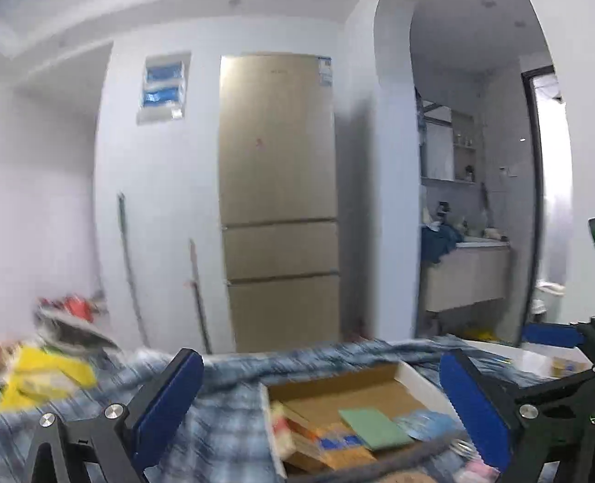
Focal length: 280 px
farther from viewpoint the surface at (x=473, y=248) vs the box near (x=420, y=386) = surface at (x=473, y=248)
farther from camera (the surface at (x=452, y=84) vs the surface at (x=402, y=34)) = surface at (x=452, y=84)
distance from camera to the surface at (x=331, y=135) (feet) = 4.1
the surface at (x=136, y=282) observed depth (feet) = 5.3
the surface at (x=505, y=171) depth (feet) = 5.7
